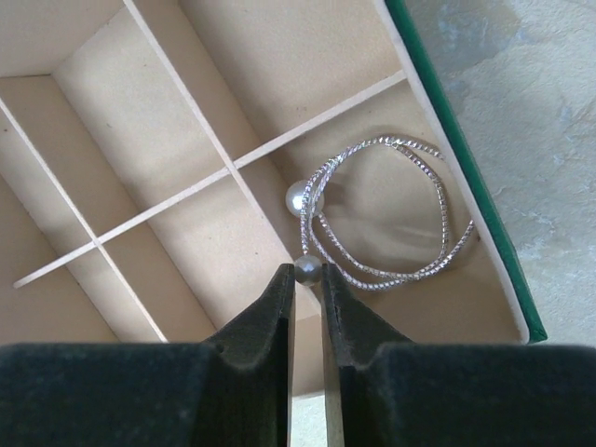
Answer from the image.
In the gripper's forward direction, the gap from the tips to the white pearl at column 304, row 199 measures 0.029 m.
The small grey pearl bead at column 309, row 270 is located 0.007 m from the end effector's fingertips.
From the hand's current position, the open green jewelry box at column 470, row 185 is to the right.
